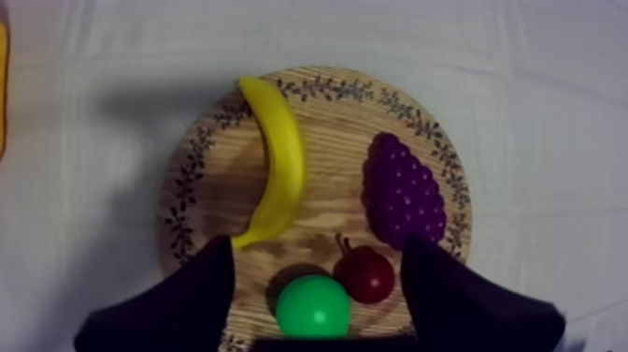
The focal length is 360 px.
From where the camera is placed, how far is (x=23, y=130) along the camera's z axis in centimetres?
30.8

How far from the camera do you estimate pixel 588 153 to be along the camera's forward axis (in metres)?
0.43

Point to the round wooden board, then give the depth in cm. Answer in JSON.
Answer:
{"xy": [333, 159], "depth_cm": 35.9}

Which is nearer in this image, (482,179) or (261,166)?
(261,166)

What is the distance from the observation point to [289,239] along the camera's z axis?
0.36m

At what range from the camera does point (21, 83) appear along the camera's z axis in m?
0.31

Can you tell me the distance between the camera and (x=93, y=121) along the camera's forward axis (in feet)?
1.07

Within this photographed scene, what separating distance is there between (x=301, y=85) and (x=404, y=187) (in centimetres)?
13.8

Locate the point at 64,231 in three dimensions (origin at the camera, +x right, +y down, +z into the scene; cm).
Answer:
(-26.6, 5.7, 31.7)

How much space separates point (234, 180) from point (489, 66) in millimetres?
339

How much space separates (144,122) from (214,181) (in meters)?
0.10

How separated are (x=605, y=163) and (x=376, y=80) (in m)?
0.42

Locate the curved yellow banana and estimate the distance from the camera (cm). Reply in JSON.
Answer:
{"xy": [279, 168], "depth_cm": 31.5}

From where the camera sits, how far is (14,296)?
299mm

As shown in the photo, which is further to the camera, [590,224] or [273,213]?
[590,224]

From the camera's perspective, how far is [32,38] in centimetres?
30.9

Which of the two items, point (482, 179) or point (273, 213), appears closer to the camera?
point (273, 213)

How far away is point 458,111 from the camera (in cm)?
39.4

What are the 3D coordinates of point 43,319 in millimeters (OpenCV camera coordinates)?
(-310, 162, 305)
